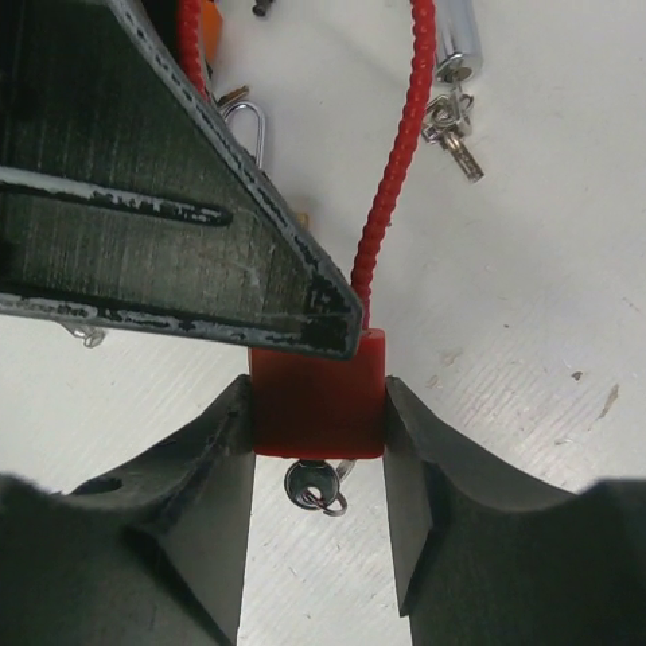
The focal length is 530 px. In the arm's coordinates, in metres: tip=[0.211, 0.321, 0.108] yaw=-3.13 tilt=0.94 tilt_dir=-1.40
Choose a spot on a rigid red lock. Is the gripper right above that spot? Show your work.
Rigid red lock: pixel (316, 407)
Going straight down, the gripper lands at: (321, 388)
Offset right in the picture: about 0.003 m
Offset up in the picture: about -0.003 m
Picture right, in the arm's axes = (cos(yaw), sin(yaw)) = (cos(-3.13), sin(-3.13)) = (-1.000, -0.012)
Picture up, in the arm's axes = (-sin(yaw), cos(yaw)) = (0.012, -1.000)
Move = offset right * picture right + offset up * picture up = 0.003 * (-1.000, -0.012) + (-0.003) * (0.012, -1.000) = (-0.003, 0.003) m
Target = tip + move = (0.211, 0.321) + (-0.003, 0.003) = (0.208, 0.324) m
Length of the move = sqrt((-0.003)^2 + 0.003^2) = 0.004 m
Lined up (within 0.02 m)? 0.004 < 0.02, so yes
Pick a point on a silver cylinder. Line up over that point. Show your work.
Silver cylinder: pixel (456, 54)
Going straight down, the gripper lands at: (321, 388)
Offset right in the picture: about 0.042 m
Offset up in the picture: about 0.130 m
Picture right, in the arm's axes = (cos(yaw), sin(yaw)) = (cos(-3.13), sin(-3.13)) = (-1.000, -0.012)
Picture up, in the arm's axes = (-sin(yaw), cos(yaw)) = (0.012, -1.000)
Move = offset right * picture right + offset up * picture up = 0.042 * (-1.000, -0.012) + 0.130 * (0.012, -1.000) = (-0.040, -0.131) m
Target = tip + move = (0.211, 0.321) + (-0.040, -0.131) = (0.171, 0.190) m
Length of the move = sqrt((-0.040)^2 + (-0.131)^2) = 0.137 m
Already lined up (within 0.02 m)? 0.137 >= 0.02, so no
